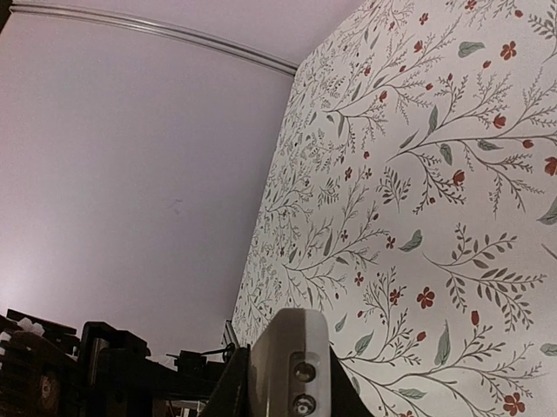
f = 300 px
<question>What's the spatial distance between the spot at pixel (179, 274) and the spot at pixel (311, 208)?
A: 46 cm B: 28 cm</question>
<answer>A</answer>
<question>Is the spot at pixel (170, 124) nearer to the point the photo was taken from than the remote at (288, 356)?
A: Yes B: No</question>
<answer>B</answer>
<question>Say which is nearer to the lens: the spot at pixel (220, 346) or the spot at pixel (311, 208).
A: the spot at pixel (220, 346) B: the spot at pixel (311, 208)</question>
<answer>B</answer>
